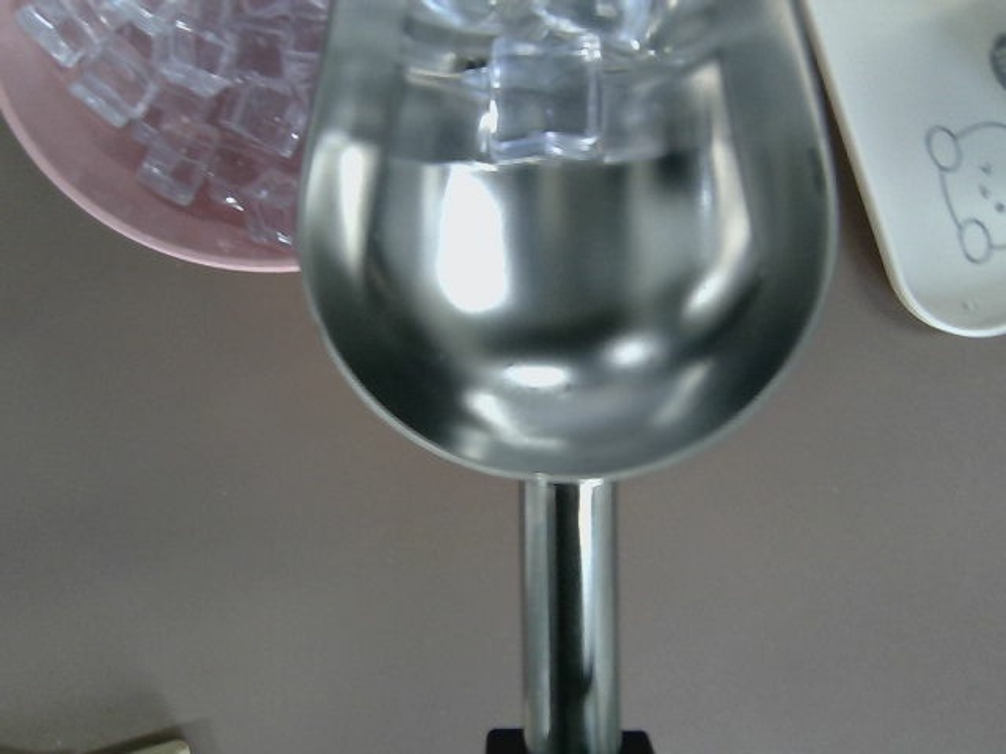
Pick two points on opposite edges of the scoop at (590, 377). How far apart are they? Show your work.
Physical size ~ 7.3 cm
Endpoints: (348, 377), (777, 377)
Size in pixels = 777 - 348 = 429 px
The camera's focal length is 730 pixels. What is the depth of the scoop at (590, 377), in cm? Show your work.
Depth = focal length * physical size / size in pixels = 730 * 7.3 / 429 = 12.4 cm
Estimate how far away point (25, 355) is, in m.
0.319
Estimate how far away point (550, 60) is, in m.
0.130
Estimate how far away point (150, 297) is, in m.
0.316
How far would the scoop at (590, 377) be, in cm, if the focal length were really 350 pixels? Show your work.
Depth = focal length * physical size / size in pixels = 350 * 7.3 / 429 = 6.0 cm
